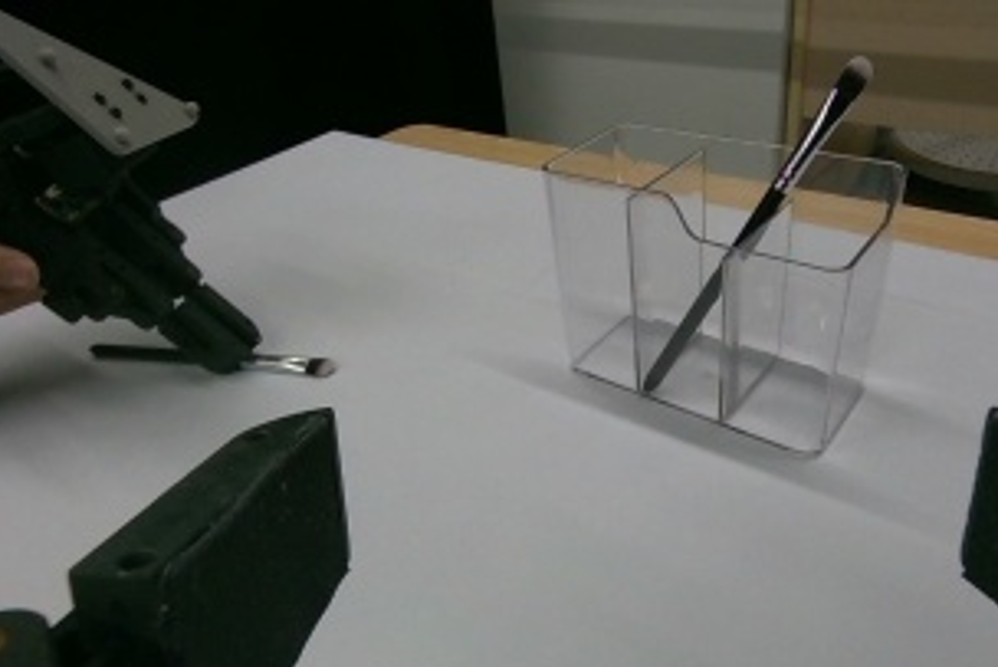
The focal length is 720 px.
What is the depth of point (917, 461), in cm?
27.9
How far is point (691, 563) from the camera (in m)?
0.250
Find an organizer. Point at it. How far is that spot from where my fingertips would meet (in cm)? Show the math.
Where the fingertips would meet: pixel (645, 435), depth ≈ 11.2 cm
Organizer: pixel (622, 271), depth ≈ 29.0 cm
Forward = object depth − fingertip depth = 29.0 − 11.2 = 17.8 cm
Right of the fingertips ≈ 0.5 cm
Down from the fingertips ≈ -5.6 cm
Total distance = √(forward² + right² + down²) = √(17.8² + 0.5² + (-5.6)²) = 18.7 cm
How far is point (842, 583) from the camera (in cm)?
23.8
